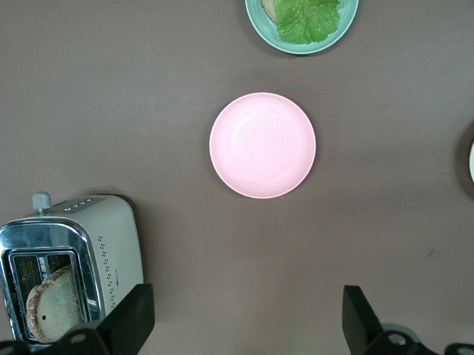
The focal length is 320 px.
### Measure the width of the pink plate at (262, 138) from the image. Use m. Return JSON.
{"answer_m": 0.198}

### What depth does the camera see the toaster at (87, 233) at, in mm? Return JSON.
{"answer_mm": 491}

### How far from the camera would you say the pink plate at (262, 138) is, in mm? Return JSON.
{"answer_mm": 621}

